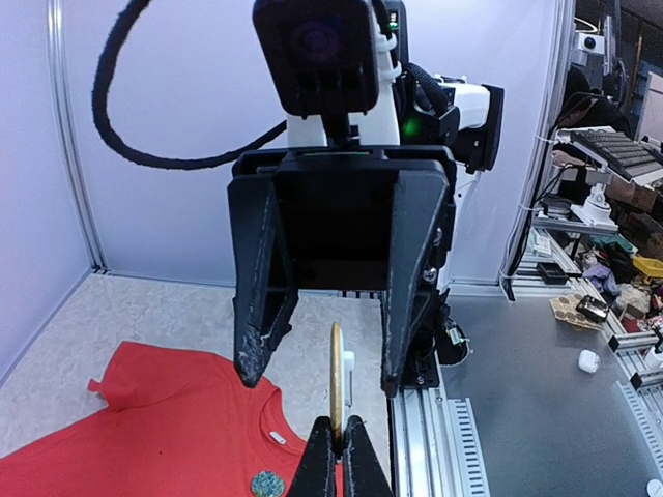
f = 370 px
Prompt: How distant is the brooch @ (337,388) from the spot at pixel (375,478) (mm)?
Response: about 29 millimeters

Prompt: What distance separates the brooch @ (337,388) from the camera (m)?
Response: about 0.09 meters

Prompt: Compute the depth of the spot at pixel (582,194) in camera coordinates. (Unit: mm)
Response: about 1138 millimeters

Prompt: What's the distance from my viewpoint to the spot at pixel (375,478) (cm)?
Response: about 6 centimeters

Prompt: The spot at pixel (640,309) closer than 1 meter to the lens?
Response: no

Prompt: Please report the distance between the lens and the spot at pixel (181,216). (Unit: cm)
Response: about 77 centimeters

